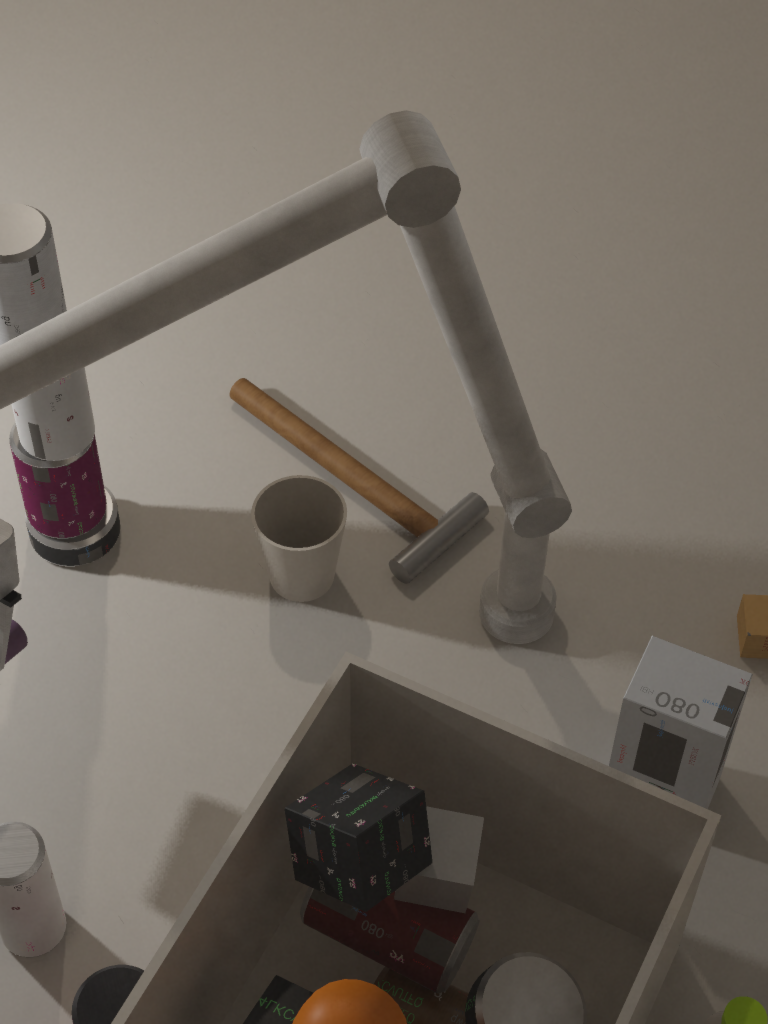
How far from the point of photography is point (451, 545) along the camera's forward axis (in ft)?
5.55

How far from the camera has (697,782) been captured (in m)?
1.45

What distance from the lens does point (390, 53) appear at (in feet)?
7.05

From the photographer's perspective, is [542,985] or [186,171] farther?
[186,171]

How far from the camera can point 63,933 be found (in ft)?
4.76

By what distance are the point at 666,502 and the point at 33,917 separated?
2.347 feet

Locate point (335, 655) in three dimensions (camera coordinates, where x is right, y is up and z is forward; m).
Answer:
(-0.043, -0.128, 1.626)

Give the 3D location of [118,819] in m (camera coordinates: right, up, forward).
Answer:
(-0.222, -0.258, 1.523)

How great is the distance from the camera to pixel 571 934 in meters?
1.46

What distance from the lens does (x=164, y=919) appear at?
57.77 inches

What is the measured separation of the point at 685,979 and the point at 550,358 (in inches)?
26.44

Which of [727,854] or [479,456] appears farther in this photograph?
[479,456]

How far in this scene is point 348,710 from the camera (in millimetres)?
1407

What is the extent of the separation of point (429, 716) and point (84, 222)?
2.769 feet

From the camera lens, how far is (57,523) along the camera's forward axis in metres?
1.64

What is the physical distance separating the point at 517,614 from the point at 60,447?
1.396 ft

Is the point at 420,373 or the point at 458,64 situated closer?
the point at 420,373
